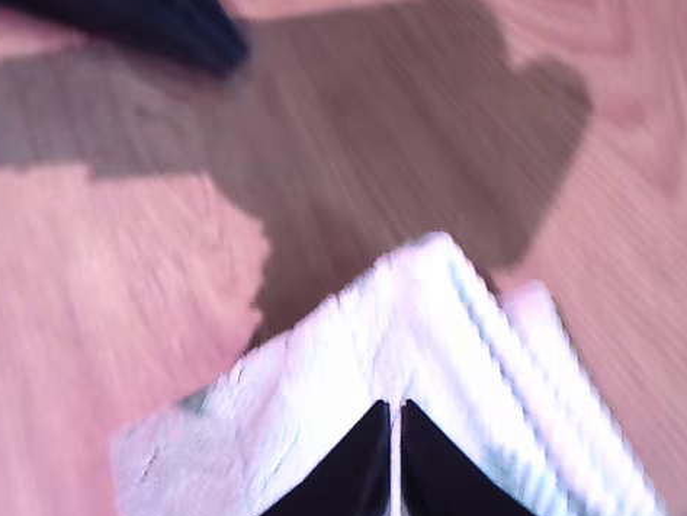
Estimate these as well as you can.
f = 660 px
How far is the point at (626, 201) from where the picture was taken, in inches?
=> Roughly 8.9 in.
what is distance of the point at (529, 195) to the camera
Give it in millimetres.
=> Roughly 234 mm.
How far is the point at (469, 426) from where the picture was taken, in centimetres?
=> Roughly 19.0 cm.
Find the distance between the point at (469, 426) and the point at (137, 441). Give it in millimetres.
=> Roughly 110 mm.
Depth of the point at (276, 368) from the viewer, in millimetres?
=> Roughly 202 mm.
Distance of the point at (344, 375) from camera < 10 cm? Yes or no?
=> No.
